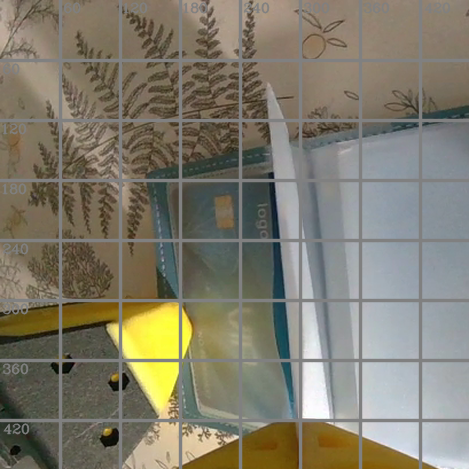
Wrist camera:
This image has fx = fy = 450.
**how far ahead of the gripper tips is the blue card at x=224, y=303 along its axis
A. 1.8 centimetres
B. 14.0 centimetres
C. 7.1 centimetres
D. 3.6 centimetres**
C. 7.1 centimetres

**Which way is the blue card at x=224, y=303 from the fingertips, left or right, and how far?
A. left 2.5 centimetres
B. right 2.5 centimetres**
A. left 2.5 centimetres

